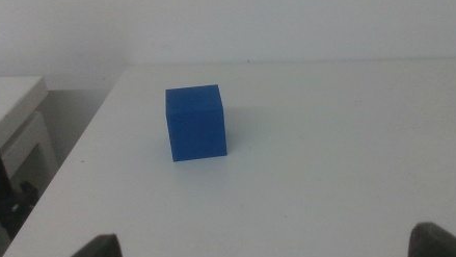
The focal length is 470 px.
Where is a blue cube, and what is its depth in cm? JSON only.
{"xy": [195, 111], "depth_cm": 42.1}
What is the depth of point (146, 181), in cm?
42.8
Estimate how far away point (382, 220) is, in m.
0.37
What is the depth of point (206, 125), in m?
0.43
